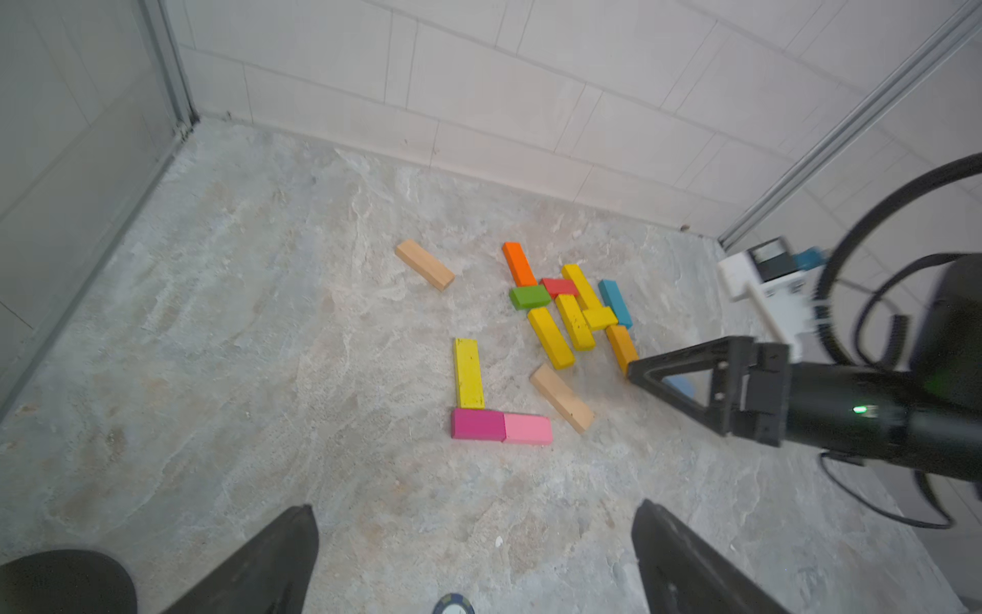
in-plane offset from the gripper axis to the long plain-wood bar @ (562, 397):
10.5 centimetres right and 18.2 centimetres down
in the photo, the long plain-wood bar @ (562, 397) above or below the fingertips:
above
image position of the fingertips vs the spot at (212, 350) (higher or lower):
lower
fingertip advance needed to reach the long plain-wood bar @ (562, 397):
27.6 centimetres
